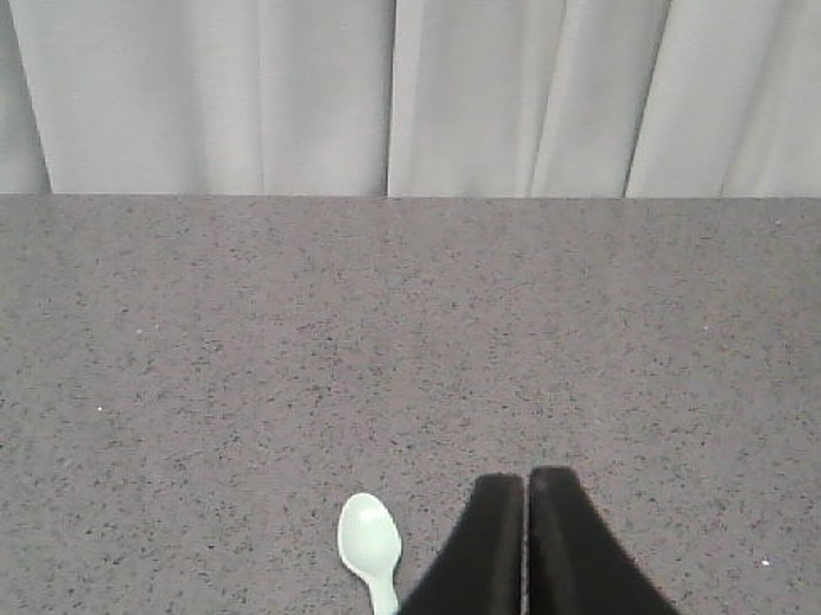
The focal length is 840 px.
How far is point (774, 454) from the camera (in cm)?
56.3
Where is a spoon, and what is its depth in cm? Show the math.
Pixel: (368, 538)
Opposite edges: (351, 570), (401, 545)
Size in the image = sqrt((401 - 351)^2 + (570 - 545)^2) = 56 px
Actual size: about 2.9 cm
Distance from the camera = focal length * actual size / size in the image = 840 * 2.9 / 56 = 43.5 cm
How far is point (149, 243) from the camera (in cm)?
66.7
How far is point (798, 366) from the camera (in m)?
0.64
